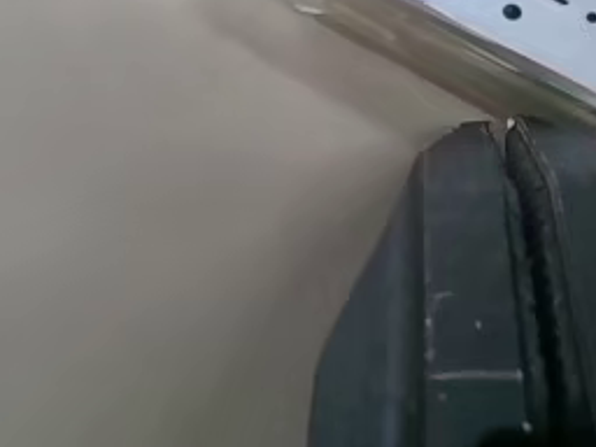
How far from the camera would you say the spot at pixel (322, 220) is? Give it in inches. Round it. Roughly 4 inches
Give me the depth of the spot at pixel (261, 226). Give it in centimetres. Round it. Roughly 10 centimetres
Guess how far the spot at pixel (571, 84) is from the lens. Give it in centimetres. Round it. Roughly 10 centimetres
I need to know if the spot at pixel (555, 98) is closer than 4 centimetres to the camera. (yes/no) No
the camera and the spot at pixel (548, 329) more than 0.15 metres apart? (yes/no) No
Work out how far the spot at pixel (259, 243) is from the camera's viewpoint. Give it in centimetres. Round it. Roughly 10 centimetres
